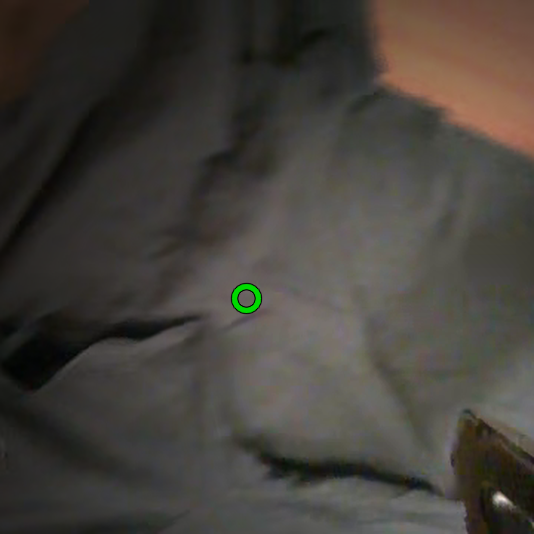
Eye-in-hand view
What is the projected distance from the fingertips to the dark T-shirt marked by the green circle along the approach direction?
19.1 cm
